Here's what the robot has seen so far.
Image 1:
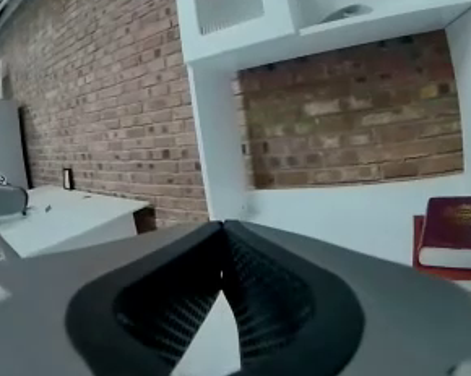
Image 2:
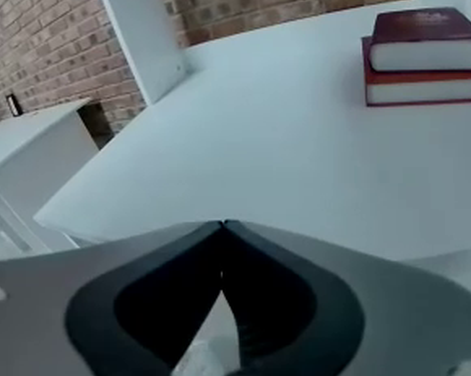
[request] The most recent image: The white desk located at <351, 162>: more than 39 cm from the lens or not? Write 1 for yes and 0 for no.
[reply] 0
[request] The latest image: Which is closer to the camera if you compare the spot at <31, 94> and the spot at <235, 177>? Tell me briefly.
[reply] The spot at <235, 177> is nearer.
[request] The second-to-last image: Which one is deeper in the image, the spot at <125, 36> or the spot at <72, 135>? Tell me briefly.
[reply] It's the spot at <72, 135>.
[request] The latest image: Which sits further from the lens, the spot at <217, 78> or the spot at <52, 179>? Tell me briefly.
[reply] Farther: the spot at <52, 179>
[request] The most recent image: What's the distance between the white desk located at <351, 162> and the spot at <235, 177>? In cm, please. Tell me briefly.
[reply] I get 12.7 cm.
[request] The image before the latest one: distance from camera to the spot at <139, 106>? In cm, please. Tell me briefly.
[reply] Depth: 106.2 cm.
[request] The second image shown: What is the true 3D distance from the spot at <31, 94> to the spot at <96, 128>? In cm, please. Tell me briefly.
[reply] About 49.9 cm.
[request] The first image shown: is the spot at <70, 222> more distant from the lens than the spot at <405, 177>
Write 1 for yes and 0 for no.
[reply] 1
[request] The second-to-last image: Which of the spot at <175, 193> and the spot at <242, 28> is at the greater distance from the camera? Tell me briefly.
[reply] The spot at <175, 193> is deeper.
